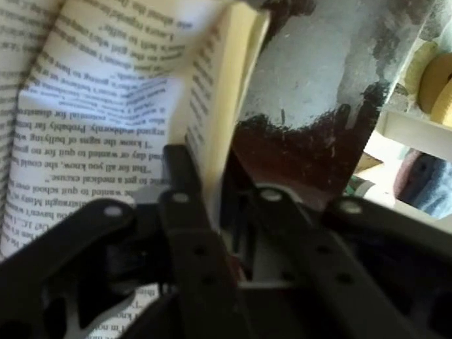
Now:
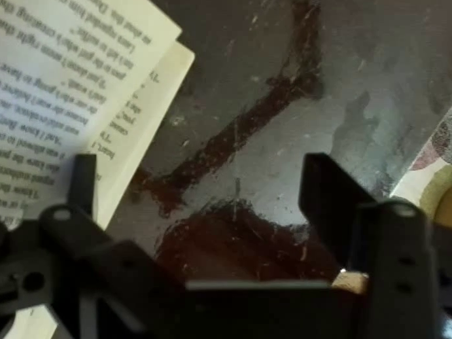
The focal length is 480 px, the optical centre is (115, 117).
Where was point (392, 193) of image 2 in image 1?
[389, 92]
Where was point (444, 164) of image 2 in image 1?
[422, 42]
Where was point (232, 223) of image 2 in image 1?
[282, 142]
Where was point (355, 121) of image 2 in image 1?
[357, 47]
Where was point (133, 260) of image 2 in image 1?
on the gripper
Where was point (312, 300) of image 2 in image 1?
on the gripper
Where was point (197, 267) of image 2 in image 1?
[262, 178]
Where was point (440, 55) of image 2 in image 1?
out of view
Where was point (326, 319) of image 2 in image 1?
on the gripper
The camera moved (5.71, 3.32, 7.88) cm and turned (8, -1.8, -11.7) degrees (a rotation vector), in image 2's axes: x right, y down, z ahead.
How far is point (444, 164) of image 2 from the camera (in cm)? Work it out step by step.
In image 1: (422, 42)
Lens distortion: small
Corrected for the turn = (422, 42) rotated by (-8, 1.8, 11.7) degrees = (445, 175)
Disparity in y = 175 - 164 = 11 px
Pixels from centre = 175 - 117 = 58 px
Depth = (focal length × move down - pixels from centre × move ahead) / disparity = (480 × 3.32 - 58 × 7.88) / 11 = (1593.6 - 457.04) / 11 = 1136.56 / 11 = 103.3 cm
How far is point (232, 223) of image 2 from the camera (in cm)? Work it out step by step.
In image 1: (282, 142)
Lens distortion: small
Corrected for the turn = (282, 142) rotated by (-8, 1.8, 11.7) degrees = (287, 247)
Disparity in x = 287 - 232 = 55 px
Pixels from centre = 287 - 115 = 172 px
Depth = (focal length × move right - pixels from centre × move ahead) / disparity = (480 × 5.71 - 172 × 7.88) / 55 = (2740.8 - 1355.36) / 55 = 1385.44 / 55 = 25.2 cm
